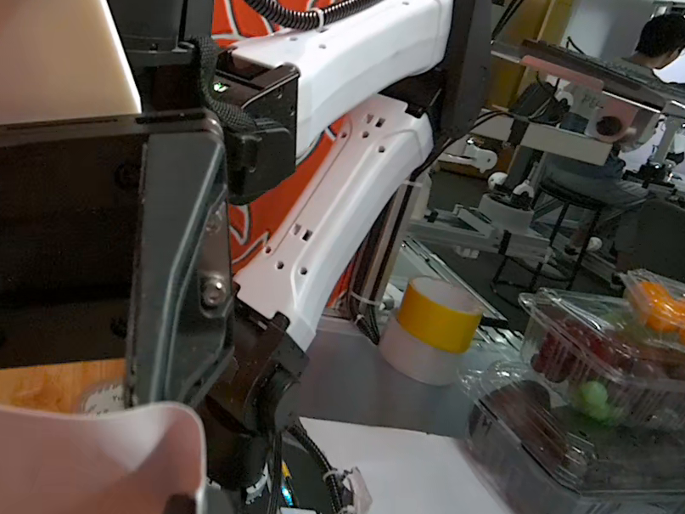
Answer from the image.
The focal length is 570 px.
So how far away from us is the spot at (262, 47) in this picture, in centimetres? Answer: 30.0 centimetres
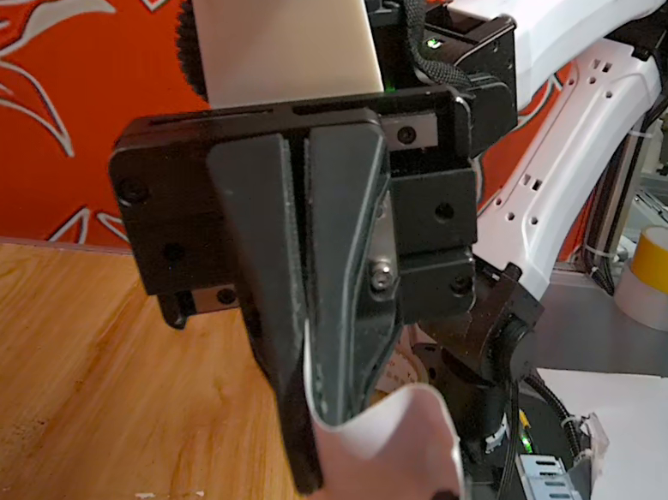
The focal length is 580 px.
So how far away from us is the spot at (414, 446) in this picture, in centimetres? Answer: 9.3 centimetres
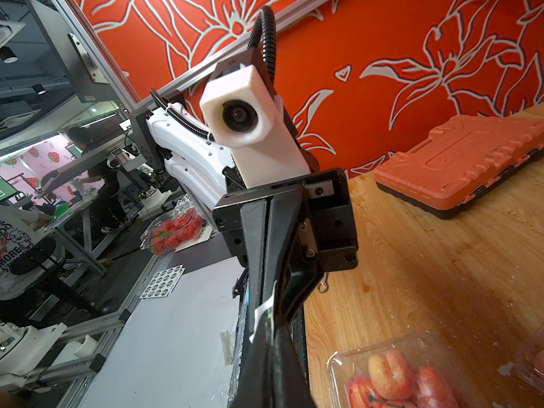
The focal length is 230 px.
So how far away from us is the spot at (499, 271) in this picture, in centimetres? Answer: 32.7 centimetres
